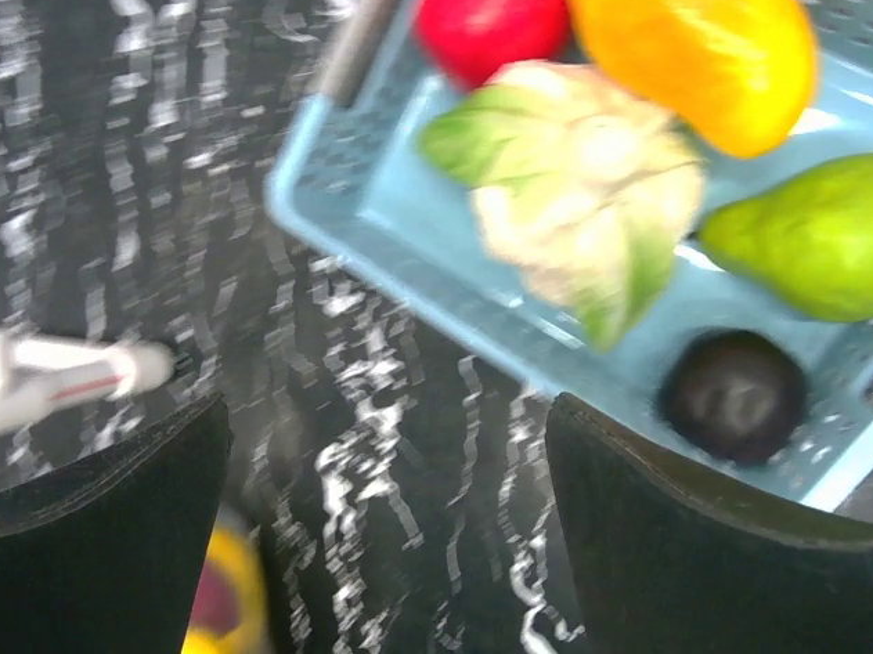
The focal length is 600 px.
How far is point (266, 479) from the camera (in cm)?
44.4
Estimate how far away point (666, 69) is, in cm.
24.3
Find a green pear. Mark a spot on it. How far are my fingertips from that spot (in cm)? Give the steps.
Where the fingertips would meet: pixel (386, 405), depth ≈ 14.9 cm
Green pear: pixel (823, 239), depth ≈ 23.9 cm
Ahead = object depth − fingertip depth = 23.9 − 14.9 = 9.0 cm
Right of the fingertips ≈ 17.5 cm
Down from the fingertips ≈ -5.5 cm
Straight-line distance = √(ahead² + right² + down²) = √(9.0² + 17.5² + (-5.5)²) = 20.4 cm
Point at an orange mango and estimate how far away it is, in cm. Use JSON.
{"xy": [699, 53], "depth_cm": 23.3}
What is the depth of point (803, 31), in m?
0.23
